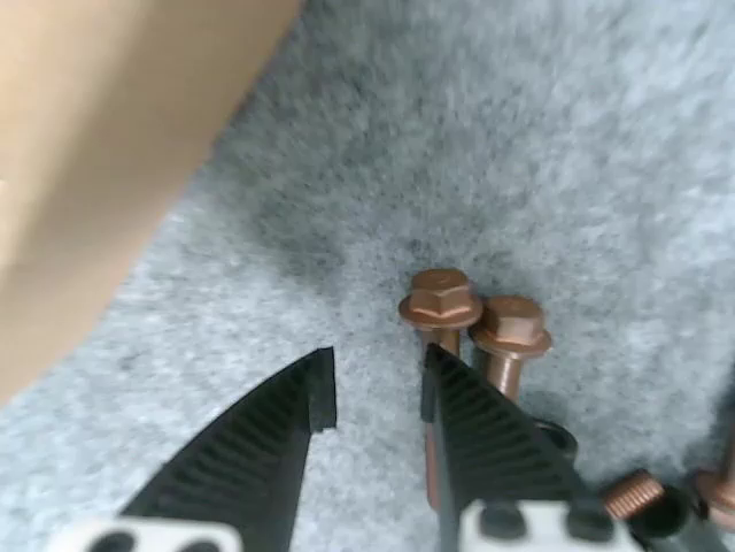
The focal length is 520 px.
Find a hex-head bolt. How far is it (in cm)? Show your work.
Location: (509, 332)
Opposite edges: (478, 322), (532, 357)
Span in the image = sqrt((532 - 478)^2 + (357 - 322)^2) = 64 px
Real span ≈ 1.5 cm
Distance = focal length * real span / span in the image = 520 * 1.5 / 64 = 12.2 cm
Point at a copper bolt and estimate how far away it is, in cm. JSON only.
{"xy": [632, 495], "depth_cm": 14.9}
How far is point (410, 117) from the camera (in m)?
0.125
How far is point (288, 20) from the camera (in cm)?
11.6
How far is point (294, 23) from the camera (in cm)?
11.9
